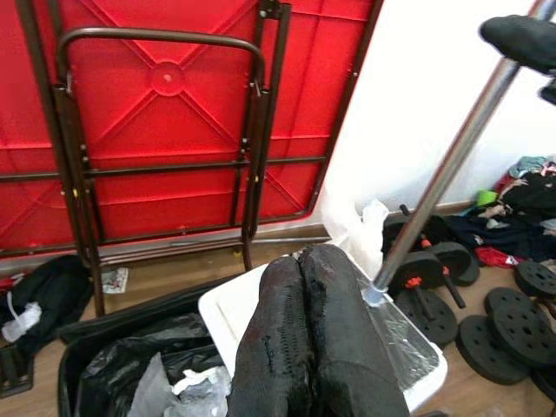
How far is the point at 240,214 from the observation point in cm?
99.0

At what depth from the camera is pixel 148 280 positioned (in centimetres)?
103.5

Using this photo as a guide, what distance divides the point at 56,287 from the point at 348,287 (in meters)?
1.035

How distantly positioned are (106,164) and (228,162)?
271mm

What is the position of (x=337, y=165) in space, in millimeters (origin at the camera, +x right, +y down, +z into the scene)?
(176, -137, 1135)

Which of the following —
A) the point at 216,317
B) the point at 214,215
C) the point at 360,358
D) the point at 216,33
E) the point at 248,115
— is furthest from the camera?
the point at 214,215

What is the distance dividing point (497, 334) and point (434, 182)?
95.8 centimetres

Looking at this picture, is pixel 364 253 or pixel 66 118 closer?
pixel 66 118

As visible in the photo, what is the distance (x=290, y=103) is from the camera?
32.93 inches

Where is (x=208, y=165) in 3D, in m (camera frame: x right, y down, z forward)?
(-0.180, -0.102, 0.844)

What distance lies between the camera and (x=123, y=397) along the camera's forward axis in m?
0.600

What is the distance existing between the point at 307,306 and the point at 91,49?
68.7cm

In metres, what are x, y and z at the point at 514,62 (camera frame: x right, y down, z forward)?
(0.202, -0.127, 0.305)

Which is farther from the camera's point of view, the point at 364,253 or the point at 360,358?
the point at 364,253

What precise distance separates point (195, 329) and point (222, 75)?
20.36 inches

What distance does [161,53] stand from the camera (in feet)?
2.108

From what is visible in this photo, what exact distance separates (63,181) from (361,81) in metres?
0.756

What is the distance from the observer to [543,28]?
0.932 feet

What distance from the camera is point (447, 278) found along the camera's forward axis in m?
1.171

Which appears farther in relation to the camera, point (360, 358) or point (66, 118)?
point (66, 118)

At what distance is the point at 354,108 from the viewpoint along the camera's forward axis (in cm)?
100.4

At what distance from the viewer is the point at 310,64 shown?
78.8 cm

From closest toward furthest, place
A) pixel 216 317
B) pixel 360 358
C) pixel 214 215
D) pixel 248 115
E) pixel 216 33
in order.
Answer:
1. pixel 360 358
2. pixel 216 317
3. pixel 216 33
4. pixel 248 115
5. pixel 214 215
